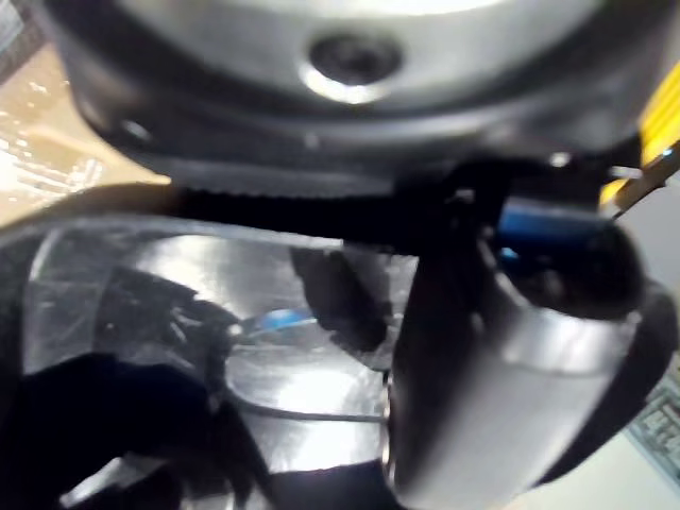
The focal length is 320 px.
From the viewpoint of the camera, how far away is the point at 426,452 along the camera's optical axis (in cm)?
6.5

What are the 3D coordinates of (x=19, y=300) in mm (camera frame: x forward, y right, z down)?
(104, -111, 9)

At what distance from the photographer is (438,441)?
0.063 m

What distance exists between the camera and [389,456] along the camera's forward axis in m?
0.076

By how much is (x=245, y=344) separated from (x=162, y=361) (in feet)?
0.108

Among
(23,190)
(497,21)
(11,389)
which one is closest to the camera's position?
(497,21)

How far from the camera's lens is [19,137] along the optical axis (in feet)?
0.718

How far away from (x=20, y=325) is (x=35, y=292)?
0.014 meters

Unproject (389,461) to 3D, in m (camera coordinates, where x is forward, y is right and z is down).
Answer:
(0.076, 0.009, 0.045)

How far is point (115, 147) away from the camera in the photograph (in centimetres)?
6.1

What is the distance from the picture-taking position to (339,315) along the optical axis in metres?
0.132

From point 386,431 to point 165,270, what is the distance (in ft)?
0.299

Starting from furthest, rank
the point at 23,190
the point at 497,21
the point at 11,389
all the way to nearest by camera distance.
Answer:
the point at 23,190
the point at 11,389
the point at 497,21

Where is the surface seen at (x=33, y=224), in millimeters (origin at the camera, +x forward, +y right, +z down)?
(71, -72, -11)

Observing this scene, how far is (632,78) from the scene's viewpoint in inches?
1.48

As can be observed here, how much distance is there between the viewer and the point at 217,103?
0.040 meters

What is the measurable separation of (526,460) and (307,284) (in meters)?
0.090

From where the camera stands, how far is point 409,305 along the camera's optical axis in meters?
0.079

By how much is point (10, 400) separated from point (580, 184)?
0.155m

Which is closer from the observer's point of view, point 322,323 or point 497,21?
point 497,21

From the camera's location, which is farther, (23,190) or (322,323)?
(23,190)

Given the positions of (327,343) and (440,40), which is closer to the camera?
(440,40)

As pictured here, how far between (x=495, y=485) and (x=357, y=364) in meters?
0.089
